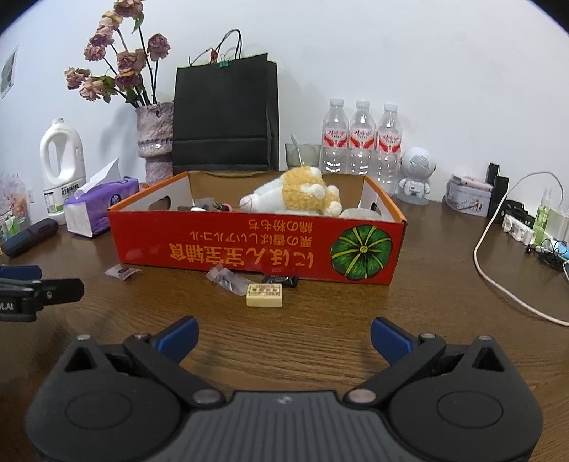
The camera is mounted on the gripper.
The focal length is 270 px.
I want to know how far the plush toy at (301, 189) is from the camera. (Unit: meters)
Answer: 0.311 meters
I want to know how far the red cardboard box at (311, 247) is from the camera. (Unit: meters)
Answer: 0.248 meters
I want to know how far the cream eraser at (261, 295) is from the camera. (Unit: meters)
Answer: 0.228 meters
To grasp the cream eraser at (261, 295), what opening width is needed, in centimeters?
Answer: 3.1 centimeters
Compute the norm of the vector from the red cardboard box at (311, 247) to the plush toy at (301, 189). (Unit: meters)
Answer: 0.096 meters
